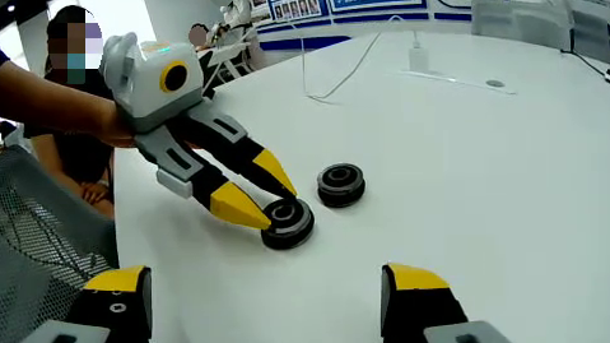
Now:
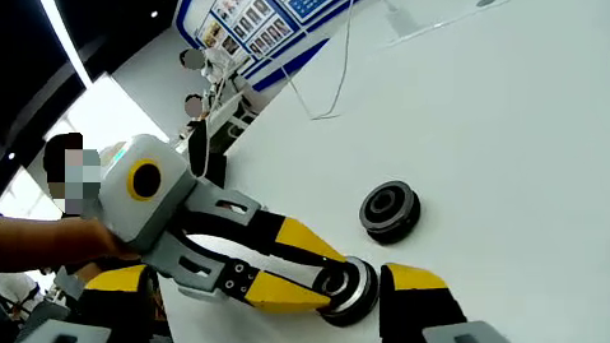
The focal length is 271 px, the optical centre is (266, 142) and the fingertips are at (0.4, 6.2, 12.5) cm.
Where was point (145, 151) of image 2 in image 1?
[183, 56]
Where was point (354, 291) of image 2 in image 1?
[293, 224]
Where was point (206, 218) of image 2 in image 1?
[201, 127]
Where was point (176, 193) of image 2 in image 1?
[189, 98]
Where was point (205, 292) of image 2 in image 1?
[180, 181]
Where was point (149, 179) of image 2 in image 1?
[177, 78]
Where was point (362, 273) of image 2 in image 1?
[305, 213]
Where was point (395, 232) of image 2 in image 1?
[338, 199]
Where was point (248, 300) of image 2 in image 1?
[211, 198]
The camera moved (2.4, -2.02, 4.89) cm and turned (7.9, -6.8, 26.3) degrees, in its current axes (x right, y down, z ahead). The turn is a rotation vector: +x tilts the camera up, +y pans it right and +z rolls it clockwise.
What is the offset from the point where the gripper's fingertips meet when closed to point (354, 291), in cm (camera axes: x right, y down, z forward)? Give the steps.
Same point in image 1: (293, 224)
Lens distortion: too large to triangulate
Depth ≈ 12.9 cm
Right of the camera ≈ 4.9 cm
Down from the camera ≈ 8.3 cm
From the fingertips = (right, down, depth) - fingertips = (4.9, 8.3, 12.9) - (0.4, 6.2, 12.5) = (4.5, 2.1, 0.4) cm
Between the fingers? no
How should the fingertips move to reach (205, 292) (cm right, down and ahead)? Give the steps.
Same point in image 1: (180, 181)
Lens distortion: too large to triangulate
Depth ≈ 14.4 cm
Right of the camera ≈ -3.7 cm
Down from the camera ≈ 9.1 cm
From the fingertips = (right, down, depth) - fingertips = (-3.7, 9.1, 14.4) - (0.4, 6.2, 12.5) = (-4.1, 2.9, 1.9) cm
Between the fingers? no
